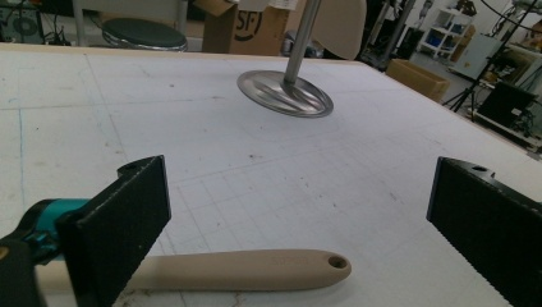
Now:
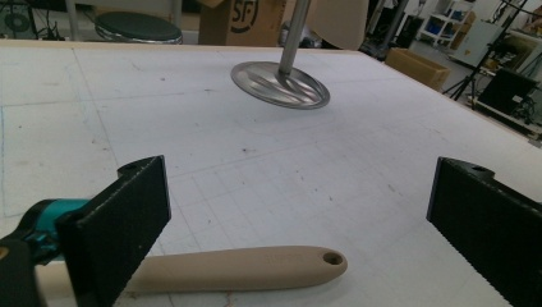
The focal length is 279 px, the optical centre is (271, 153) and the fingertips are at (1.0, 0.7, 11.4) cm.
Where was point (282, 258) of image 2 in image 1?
[289, 261]
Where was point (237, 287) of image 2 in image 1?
[245, 287]
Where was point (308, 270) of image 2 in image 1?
[314, 273]
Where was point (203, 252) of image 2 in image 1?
[213, 253]
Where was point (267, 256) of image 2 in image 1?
[275, 258]
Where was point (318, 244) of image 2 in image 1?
[323, 248]
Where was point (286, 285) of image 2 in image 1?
[293, 287]
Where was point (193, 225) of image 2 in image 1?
[203, 227]
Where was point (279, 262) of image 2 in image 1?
[286, 264]
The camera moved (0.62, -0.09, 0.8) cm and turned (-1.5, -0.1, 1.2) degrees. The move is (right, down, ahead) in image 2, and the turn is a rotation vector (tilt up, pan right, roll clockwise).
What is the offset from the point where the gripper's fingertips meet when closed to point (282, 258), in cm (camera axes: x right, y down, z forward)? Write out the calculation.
Same point in image 1: (289, 261)
Lens distortion: small
Corrected for the turn = (289, 261) rotated by (1.5, 0.1, -1.2) degrees = (291, 252)
Disparity in x = 291 - 282 = 9 px, too small to triangulate
Depth by eye ≈ 16.2 cm
Right of the camera = (x - centre x) × depth / focal length = (282 - 271) × 16.2 / 279 = 0.6 cm
Down from the camera = (y - centre y) × depth / focal length = (258 - 153) × 16.2 / 279 = 6.1 cm
Offset = (right, down, depth) - fingertips = (0.6, 6.1, 16.2) - (1.0, 0.7, 11.4) = (-0.4, 5.4, 4.8) cm
Would the fingertips close on that exact spot? no
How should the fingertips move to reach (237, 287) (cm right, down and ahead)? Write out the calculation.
Same point in image 1: (245, 287)
Lens distortion: small
Corrected for the turn = (245, 287) rotated by (1.5, 0.1, -1.2) degrees = (249, 279)
Disparity in x = 249 - 237 = 12 px
Pixels from centre = 249 - 271 = -22 px
Depth = (focal length × move right - pixels from centre × move ahead) / disparity = (279 × 0.62 - (-22) × 0.8) / 12 = (172.98 - (-17.6)) / 12 = 190.58 / 12 = 15.9 cm
Right of the camera = (x - centre x) × depth / focal length = (237 - 271) × 15.9 / 279 = -1.9 cm
Down from the camera = (y - centre y) × depth / focal length = (287 - 153) × 15.9 / 279 = 7.6 cm
Offset = (right, down, depth) - fingertips = (-1.9, 7.6, 15.9) - (1.0, 0.7, 11.4) = (-2.9, 6.9, 4.5) cm
Would the fingertips close on that exact spot? no
